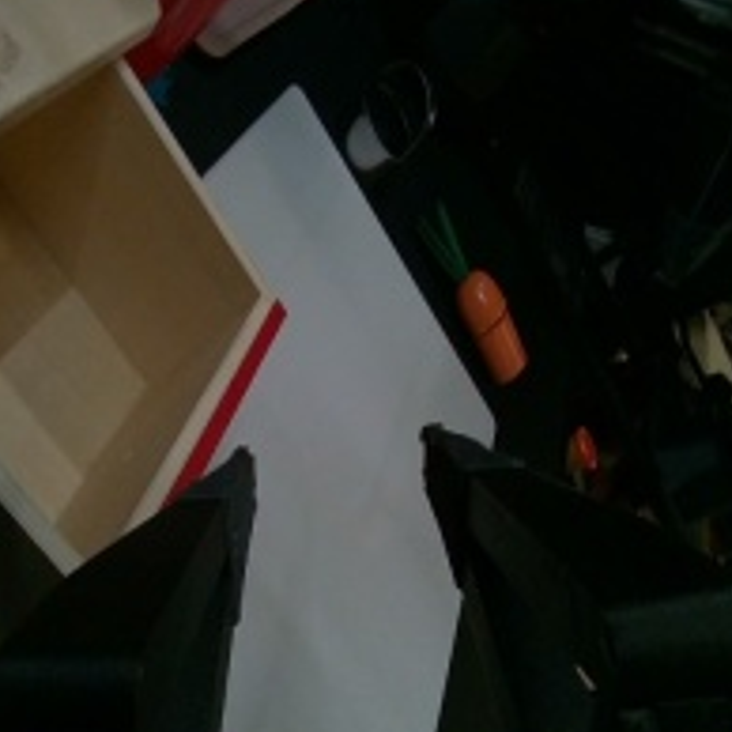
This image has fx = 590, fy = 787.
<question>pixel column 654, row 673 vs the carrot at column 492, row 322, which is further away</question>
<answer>The carrot at column 492, row 322.</answer>
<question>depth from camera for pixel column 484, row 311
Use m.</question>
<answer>Approx. 0.61 metres.</answer>
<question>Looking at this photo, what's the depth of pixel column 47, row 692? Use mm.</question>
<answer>Approx. 67 millimetres.</answer>
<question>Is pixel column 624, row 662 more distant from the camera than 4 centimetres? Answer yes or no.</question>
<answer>Yes.</answer>
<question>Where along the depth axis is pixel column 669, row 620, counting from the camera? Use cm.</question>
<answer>Approx. 7 centimetres.</answer>
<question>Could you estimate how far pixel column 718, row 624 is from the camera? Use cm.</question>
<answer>Approx. 7 centimetres.</answer>
